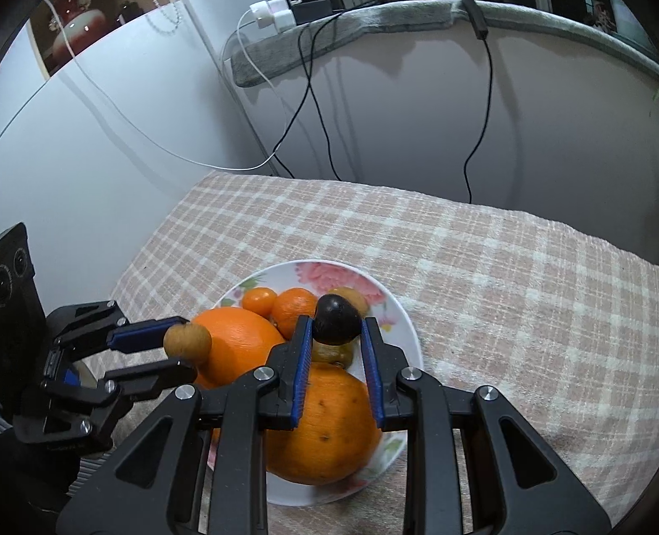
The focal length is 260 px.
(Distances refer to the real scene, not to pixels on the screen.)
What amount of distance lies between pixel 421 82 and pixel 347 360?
1.118ft

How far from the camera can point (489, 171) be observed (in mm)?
316

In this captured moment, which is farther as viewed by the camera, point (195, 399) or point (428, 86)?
point (428, 86)

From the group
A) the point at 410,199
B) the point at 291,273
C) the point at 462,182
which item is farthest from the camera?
the point at 462,182

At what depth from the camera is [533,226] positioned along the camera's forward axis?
182 mm

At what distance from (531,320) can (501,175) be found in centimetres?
26.5

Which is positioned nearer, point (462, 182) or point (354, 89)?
point (354, 89)

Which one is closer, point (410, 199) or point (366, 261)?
point (366, 261)

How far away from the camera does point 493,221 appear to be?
20.0cm

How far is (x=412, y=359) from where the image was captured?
13.5 cm

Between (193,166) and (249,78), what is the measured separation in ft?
0.685

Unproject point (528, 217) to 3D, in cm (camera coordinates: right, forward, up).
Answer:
(19.2, 19.2, 4.7)

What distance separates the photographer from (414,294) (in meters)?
0.191

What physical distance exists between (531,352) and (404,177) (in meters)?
0.368

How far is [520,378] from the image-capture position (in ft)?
0.415

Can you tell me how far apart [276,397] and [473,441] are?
0.063m

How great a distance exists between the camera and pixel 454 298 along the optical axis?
17.7 centimetres

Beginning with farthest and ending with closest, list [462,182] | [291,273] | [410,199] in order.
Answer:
[462,182], [410,199], [291,273]

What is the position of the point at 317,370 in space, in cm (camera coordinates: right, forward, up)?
(-0.6, 12.5, -5.2)

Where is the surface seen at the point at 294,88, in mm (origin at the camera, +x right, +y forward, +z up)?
(-63, 374, 313)

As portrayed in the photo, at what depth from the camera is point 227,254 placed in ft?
0.946

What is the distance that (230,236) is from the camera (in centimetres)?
30.6

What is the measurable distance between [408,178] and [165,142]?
0.460m
